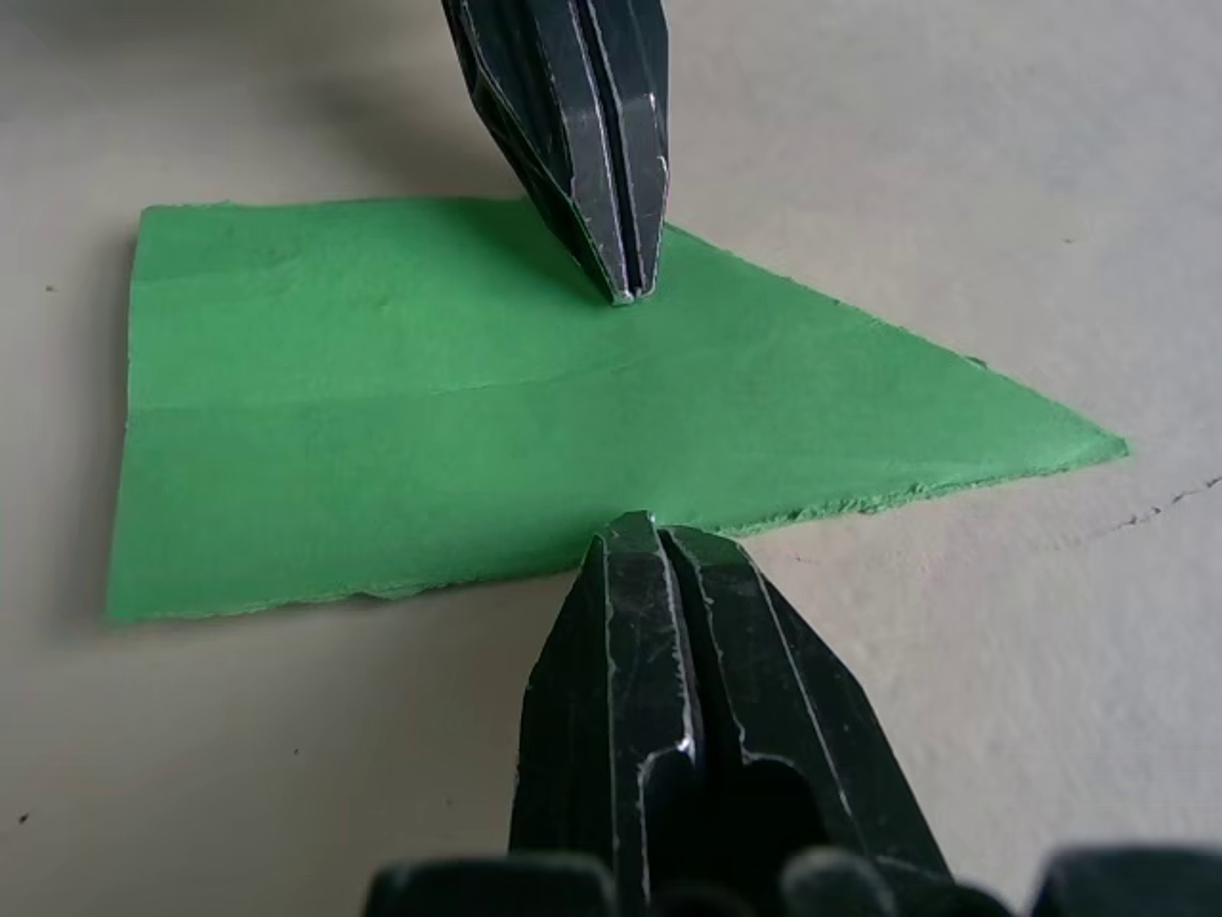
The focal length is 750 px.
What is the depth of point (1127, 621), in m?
0.100
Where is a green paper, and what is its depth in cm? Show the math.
Location: (388, 400)
Edges: (129, 415), (972, 362)
Size in pixels = sqrt((972 - 129)**2 + (415 - 362)**2) = 845 px
True size ~ 12.8 cm
Distance from the camera = focal length * true size / size in pixels = 750 * 12.8 / 845 = 11.4 cm
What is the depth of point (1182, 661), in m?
0.098
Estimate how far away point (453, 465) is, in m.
0.108
